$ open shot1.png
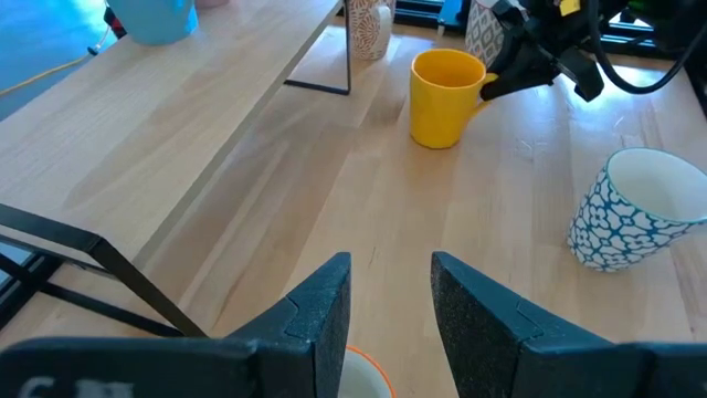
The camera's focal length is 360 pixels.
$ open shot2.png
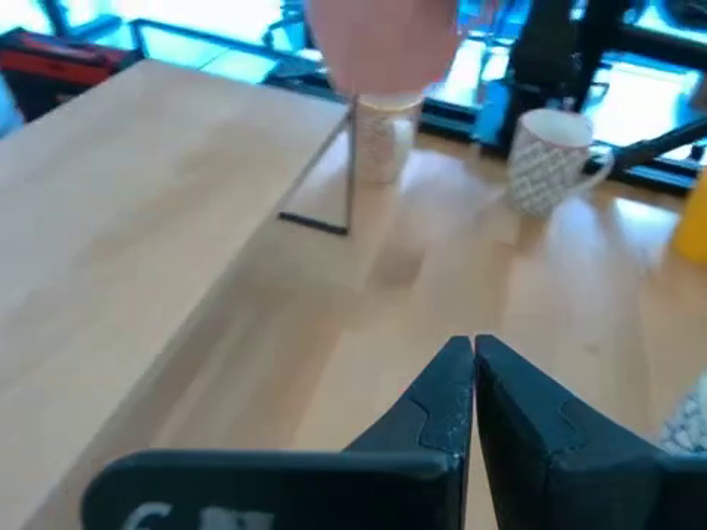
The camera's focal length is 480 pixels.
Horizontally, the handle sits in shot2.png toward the right.
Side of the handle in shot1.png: right.
